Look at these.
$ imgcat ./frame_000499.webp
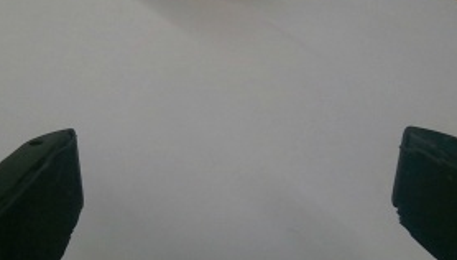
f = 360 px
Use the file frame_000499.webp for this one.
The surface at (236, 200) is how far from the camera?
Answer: Around 16.7 centimeters
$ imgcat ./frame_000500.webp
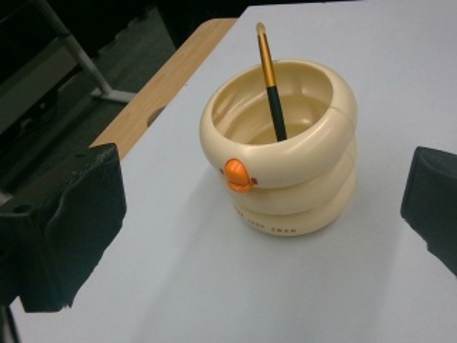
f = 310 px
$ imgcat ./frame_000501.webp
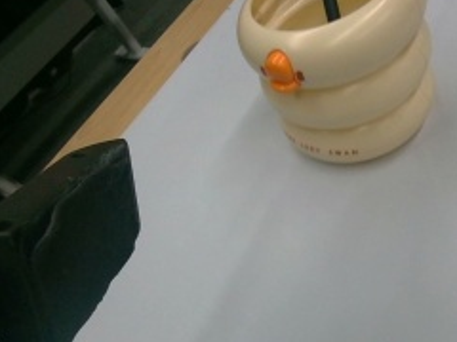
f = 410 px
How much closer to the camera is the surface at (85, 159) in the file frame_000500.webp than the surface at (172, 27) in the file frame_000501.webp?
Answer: 43.4 centimeters
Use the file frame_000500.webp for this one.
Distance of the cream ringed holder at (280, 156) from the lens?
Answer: Around 17.2 centimeters
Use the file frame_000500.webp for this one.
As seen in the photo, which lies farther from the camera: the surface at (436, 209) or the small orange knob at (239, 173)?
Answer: The small orange knob at (239, 173)
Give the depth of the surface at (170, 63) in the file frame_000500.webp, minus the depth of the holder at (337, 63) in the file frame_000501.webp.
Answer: 31.7 centimeters
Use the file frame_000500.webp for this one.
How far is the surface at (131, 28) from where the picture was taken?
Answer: Around 230.5 centimeters
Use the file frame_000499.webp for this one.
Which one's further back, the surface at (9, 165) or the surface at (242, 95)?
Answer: The surface at (242, 95)
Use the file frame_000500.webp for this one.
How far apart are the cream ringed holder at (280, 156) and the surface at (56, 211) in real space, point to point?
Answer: Around 12.4 centimeters
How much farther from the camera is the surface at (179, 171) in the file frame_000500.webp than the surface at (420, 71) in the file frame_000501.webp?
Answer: 11.2 centimeters
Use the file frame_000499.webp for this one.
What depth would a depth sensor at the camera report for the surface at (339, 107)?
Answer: Around 22.9 centimeters
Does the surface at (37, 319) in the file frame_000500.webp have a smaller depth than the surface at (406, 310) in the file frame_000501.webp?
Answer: No
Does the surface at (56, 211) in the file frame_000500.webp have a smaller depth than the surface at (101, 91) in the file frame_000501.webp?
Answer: Yes
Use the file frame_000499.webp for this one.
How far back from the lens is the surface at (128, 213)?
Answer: Around 15.0 centimeters
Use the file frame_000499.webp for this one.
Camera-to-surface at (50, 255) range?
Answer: Around 7.7 centimeters
